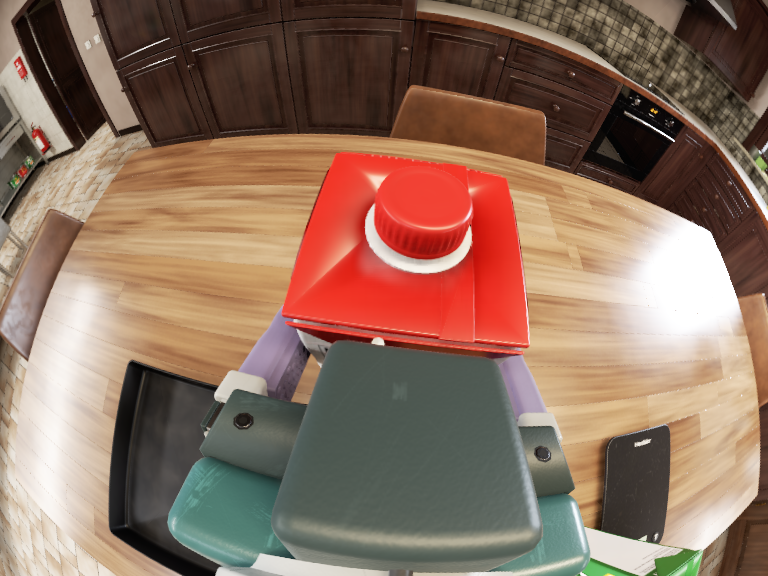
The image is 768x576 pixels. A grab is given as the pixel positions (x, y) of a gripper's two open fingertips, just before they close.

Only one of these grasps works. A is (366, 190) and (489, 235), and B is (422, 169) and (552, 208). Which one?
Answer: A

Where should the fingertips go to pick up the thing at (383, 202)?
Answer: [[340, 206], [500, 244]]

